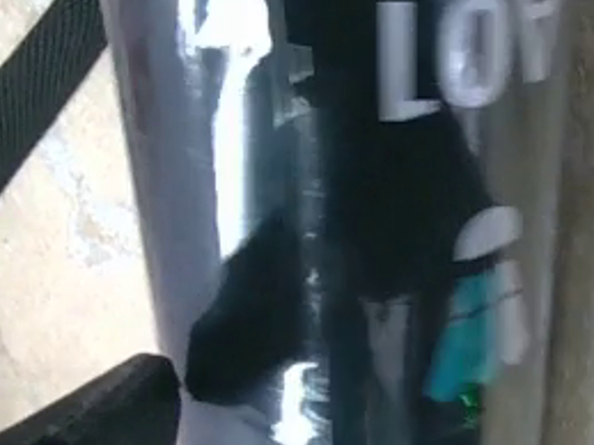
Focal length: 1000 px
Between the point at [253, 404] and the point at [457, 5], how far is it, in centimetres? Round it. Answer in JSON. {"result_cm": 6}
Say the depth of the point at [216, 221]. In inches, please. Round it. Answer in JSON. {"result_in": 5}
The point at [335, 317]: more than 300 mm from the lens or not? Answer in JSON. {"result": false}
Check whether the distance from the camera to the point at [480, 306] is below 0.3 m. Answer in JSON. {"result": true}
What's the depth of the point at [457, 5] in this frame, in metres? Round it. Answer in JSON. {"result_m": 0.11}
